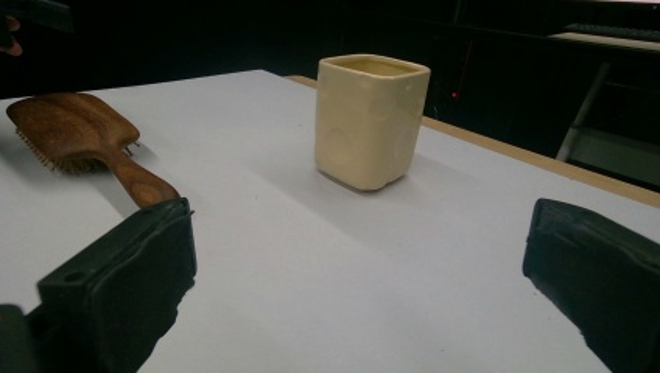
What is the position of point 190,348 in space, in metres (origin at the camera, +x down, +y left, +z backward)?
(0.086, 0.073, -0.178)

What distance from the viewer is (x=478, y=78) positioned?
178.5 cm

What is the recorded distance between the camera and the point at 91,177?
0.314 meters

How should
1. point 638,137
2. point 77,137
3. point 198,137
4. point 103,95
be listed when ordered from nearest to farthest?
point 77,137, point 198,137, point 103,95, point 638,137

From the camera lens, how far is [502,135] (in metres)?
1.597

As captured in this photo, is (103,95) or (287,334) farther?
(103,95)

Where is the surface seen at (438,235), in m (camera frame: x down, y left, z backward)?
(0.040, -0.089, -0.275)

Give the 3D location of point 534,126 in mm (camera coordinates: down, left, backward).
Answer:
(-273, -940, -1541)

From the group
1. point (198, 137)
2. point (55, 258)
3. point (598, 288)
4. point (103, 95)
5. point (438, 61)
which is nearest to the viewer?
point (598, 288)

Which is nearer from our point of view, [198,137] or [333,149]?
[333,149]

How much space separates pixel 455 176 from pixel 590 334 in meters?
0.309

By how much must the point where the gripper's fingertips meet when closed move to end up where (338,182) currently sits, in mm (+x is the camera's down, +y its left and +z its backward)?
(-10, 0, -226)

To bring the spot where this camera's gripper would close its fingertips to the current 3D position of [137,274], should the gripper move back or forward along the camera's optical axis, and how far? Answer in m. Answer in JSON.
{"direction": "back", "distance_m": 0.048}

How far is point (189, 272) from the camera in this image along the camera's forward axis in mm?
81

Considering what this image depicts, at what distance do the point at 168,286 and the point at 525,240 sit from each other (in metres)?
0.283

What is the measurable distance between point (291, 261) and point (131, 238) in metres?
0.179

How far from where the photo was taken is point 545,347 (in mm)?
192

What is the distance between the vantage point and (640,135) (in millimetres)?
1288

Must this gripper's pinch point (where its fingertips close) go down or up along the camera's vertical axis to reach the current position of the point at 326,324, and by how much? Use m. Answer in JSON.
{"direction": "down", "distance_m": 0.074}

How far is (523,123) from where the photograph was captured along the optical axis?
5.089 ft

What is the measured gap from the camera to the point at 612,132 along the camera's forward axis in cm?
135.1

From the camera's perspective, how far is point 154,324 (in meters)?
0.070

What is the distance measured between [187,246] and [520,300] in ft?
0.728

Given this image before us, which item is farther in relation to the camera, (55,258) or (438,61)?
(438,61)

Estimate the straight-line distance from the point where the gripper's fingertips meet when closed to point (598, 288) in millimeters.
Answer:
65

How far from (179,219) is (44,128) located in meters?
0.326

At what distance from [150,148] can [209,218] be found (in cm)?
15.7
